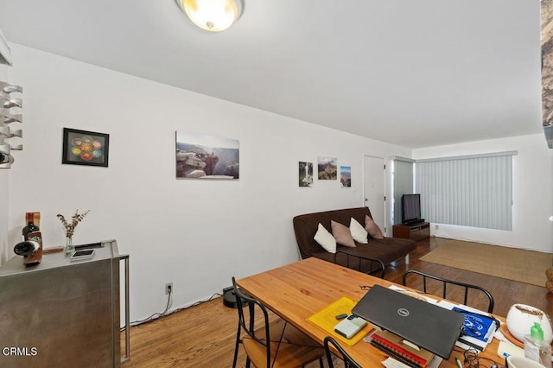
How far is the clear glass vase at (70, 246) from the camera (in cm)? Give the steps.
Edges: (67, 236), (70, 256)
Real size: about 13.8 cm
Apparent size = sqrt((70 - 67)^2 + (256 - 236)^2) = 20 px
Focal length: about 230 px
Distance = focal length * real size / apparent size = 230 * 13.8 / 20 = 158.7 cm
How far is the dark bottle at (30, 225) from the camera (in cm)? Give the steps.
Edges: (27, 212), (26, 239)
Real size: about 18.6 cm
Apparent size = sqrt((27 - 26)^2 + (239 - 212)^2) = 27 px
Distance = focal length * real size / apparent size = 230 * 18.6 / 27 = 158.4 cm
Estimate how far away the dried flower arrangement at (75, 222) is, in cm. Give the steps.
Edges: (56, 215), (87, 215)
Real size: about 23.5 cm
Apparent size = 87 - 56 = 31 px
Distance = focal length * real size / apparent size = 230 * 23.5 / 31 = 174.4 cm
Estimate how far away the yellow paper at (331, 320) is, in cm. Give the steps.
Edges: (316, 326), (355, 301)
Real size: about 22.8 cm
Apparent size = sqrt((355 - 316)^2 + (326 - 301)^2) = 46 px
Distance = focal length * real size / apparent size = 230 * 22.8 / 46 = 114.0 cm
